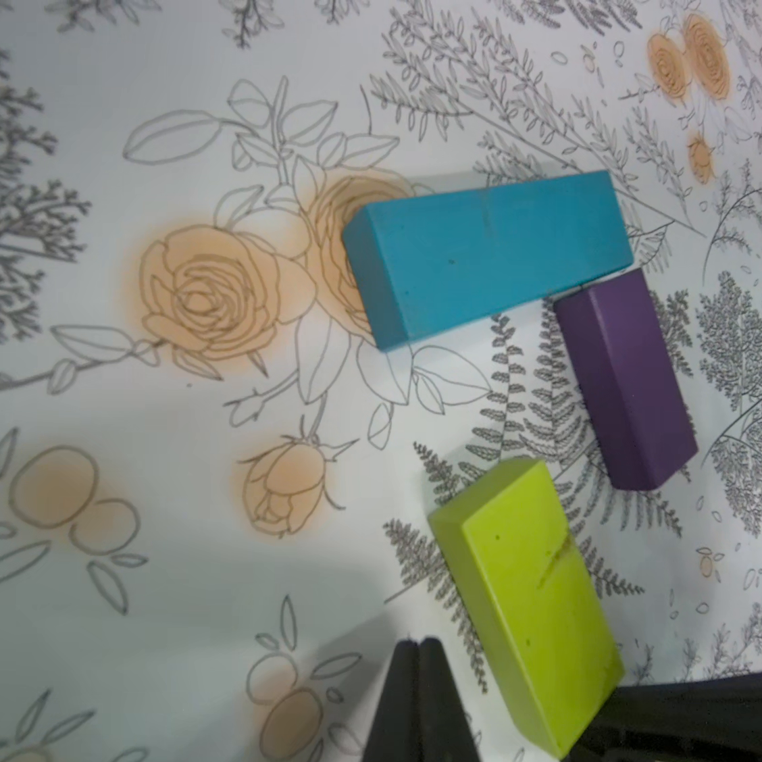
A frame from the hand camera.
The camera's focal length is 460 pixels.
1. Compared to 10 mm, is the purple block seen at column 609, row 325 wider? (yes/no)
Yes.
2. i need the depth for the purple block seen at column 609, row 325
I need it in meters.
0.133 m.
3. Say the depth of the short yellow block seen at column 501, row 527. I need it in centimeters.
10.5 cm.
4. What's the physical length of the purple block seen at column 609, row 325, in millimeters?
59 mm.
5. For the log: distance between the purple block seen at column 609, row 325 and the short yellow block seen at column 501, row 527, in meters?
0.067 m.
